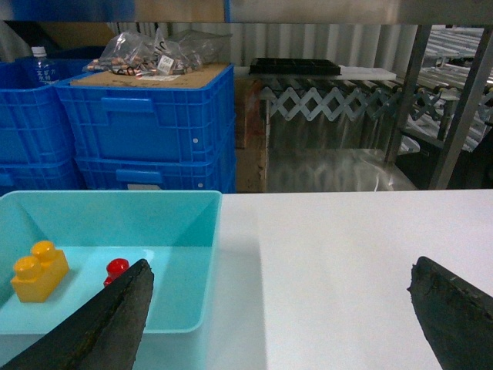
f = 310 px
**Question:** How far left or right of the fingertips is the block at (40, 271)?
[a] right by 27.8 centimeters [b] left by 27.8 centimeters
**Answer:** b

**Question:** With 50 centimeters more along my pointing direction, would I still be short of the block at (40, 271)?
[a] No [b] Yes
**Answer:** a

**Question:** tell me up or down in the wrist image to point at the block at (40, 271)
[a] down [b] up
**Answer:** a

